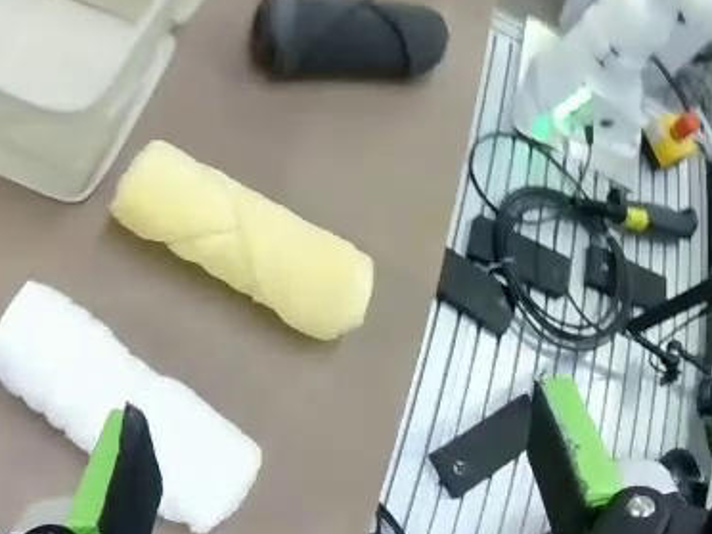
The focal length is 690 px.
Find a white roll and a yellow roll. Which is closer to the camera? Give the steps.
White roll: pixel (52, 353), depth ~ 46.4 cm
Yellow roll: pixel (180, 203), depth ~ 54.0 cm
Depths: 46.4 < 54.0
Closer: white roll
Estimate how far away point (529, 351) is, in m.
0.816
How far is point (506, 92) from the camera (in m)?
0.997
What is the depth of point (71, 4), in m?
0.672
